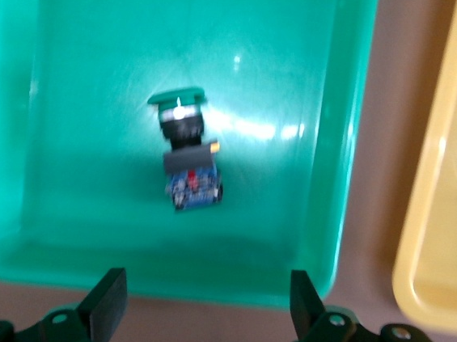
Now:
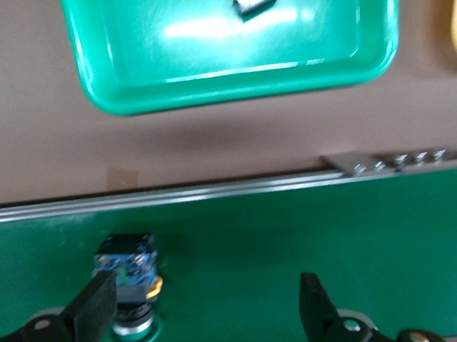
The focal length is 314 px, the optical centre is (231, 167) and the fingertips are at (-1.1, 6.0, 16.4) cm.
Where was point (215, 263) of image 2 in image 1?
out of view
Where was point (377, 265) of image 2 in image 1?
out of view
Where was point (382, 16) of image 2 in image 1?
[324, 242]
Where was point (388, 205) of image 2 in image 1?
out of view
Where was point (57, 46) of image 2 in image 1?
out of view
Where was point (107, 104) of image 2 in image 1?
out of view
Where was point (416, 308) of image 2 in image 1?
out of view
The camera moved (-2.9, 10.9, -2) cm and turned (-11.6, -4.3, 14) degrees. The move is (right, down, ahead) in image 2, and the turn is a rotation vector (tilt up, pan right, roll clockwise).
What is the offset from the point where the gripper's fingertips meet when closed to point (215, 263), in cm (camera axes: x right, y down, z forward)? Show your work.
Match in image 1: out of view, so can't triangulate
Estimated depth ≈ 24.0 cm
Right of the camera = (x - centre x) · depth / focal length = (215 - 231) · 24.0 / 314 = -1.2 cm
Down from the camera = (y - centre y) · depth / focal length = (263 - 167) · 24.0 / 314 = 7.3 cm
Offset = (right, down, depth) - fingertips = (-1.2, 7.3, 24.0) - (-1.1, 6.0, 16.4) = (-0.1, 1.3, 7.6) cm
Is that point where the fingertips would close? no
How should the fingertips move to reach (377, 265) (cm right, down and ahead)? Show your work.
Match in image 1: out of view, so can't triangulate
Estimated depth ≈ 24.3 cm
Right of the camera ≈ 11.4 cm
Down from the camera ≈ 7.7 cm
Offset = (right, down, depth) - fingertips = (11.4, 7.7, 24.3) - (-1.1, 6.0, 16.4) = (12.5, 1.7, 7.9) cm
Is that point where the fingertips would close? no
